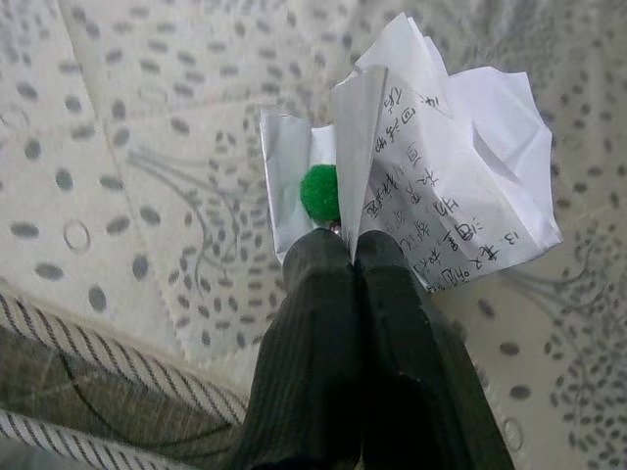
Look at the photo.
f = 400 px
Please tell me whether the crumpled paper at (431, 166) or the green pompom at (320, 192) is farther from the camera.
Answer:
The green pompom is deeper.
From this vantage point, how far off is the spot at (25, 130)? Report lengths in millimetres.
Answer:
The camera is 152 millimetres from the spot at (25, 130).
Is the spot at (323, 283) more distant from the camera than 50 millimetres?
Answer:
yes
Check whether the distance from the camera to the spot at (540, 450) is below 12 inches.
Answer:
yes
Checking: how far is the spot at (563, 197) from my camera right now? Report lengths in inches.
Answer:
Close to 8.0 inches.
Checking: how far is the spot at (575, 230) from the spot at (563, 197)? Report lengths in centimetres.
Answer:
Best guess: 1.8 centimetres.
